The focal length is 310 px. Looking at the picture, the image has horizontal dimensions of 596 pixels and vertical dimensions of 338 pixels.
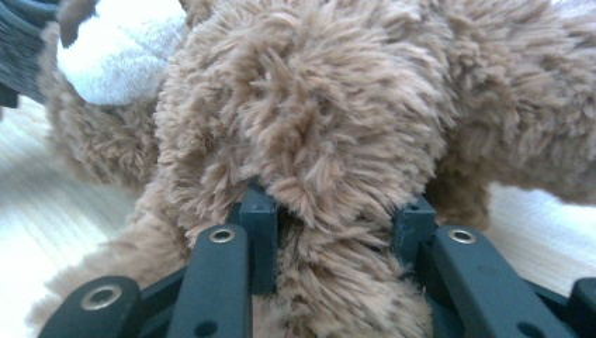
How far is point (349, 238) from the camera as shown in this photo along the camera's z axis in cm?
7.8

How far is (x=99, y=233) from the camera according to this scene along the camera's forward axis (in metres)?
0.195

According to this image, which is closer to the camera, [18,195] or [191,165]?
[191,165]

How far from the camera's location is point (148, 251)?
10.1cm

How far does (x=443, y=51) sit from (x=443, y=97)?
12 mm

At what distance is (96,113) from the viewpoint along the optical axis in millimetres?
161

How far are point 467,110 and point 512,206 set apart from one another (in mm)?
104

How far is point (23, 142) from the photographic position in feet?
1.007

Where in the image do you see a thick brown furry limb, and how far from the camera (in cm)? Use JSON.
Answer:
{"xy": [331, 233], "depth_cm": 7.7}

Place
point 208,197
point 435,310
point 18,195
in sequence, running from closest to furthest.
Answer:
1. point 435,310
2. point 208,197
3. point 18,195

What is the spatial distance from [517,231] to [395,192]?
109 mm

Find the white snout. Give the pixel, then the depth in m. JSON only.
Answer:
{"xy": [115, 54], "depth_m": 0.142}

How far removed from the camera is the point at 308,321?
74 mm

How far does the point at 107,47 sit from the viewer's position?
142mm

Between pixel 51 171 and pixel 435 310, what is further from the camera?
pixel 51 171

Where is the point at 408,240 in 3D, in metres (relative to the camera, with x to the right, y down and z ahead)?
(0.028, 0.018, 0.077)

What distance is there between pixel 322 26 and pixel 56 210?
0.238 m

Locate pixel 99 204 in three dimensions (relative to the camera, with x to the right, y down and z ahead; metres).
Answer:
(-0.141, 0.026, 0.215)

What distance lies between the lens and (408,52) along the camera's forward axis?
0.078 m
